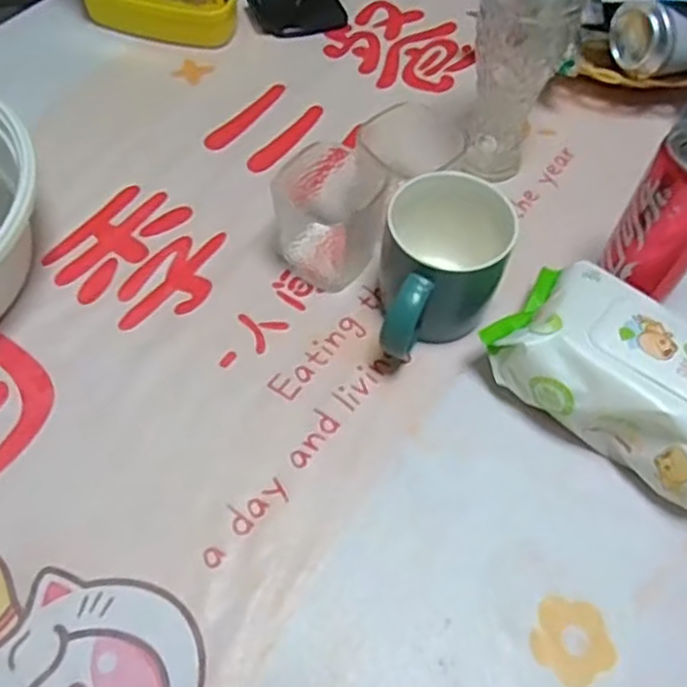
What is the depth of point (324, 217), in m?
0.497
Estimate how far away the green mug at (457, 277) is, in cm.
48.4
